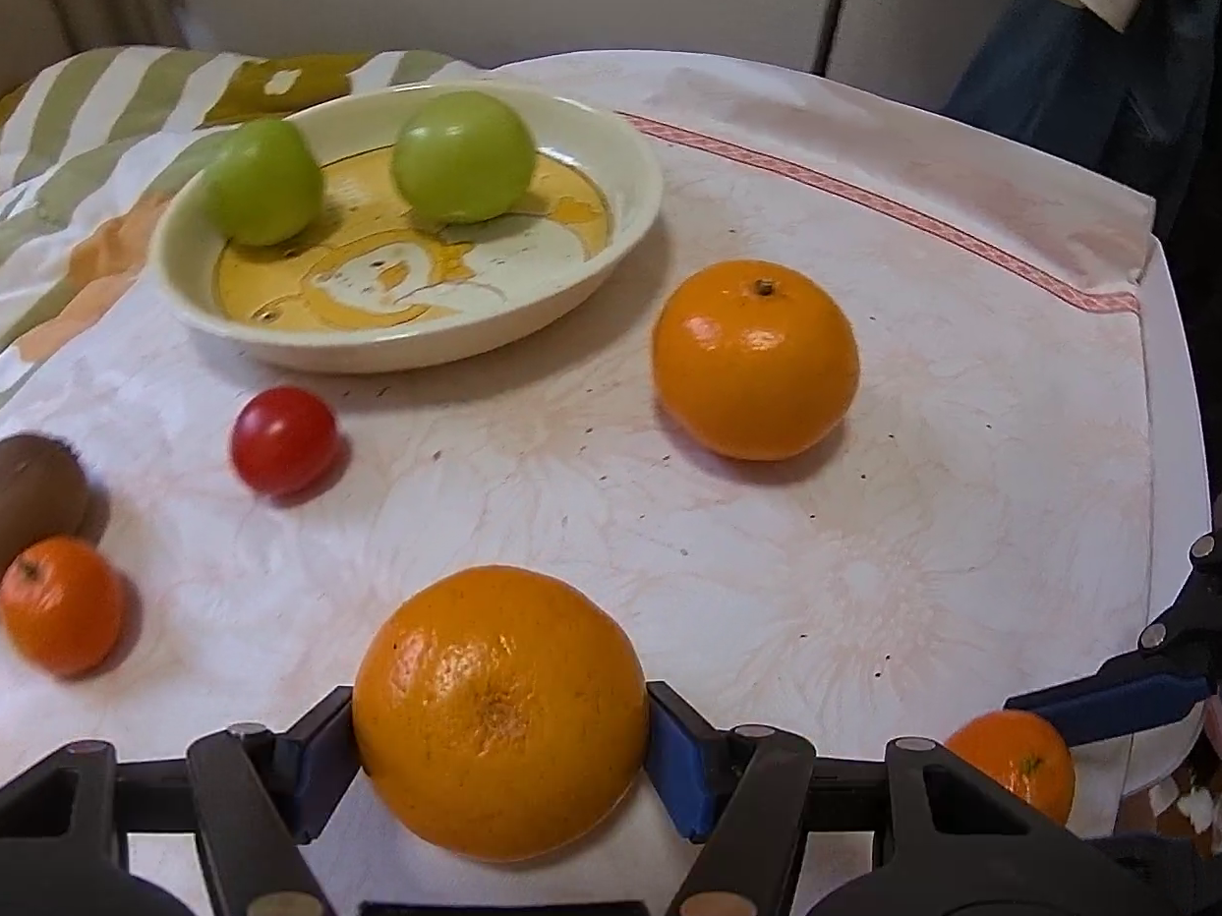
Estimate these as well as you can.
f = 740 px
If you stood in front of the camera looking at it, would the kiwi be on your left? No.
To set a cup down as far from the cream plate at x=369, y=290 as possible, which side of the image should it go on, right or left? Right.
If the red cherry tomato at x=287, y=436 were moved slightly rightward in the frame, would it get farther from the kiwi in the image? Yes.
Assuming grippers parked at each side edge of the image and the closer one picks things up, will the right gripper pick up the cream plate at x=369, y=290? No.
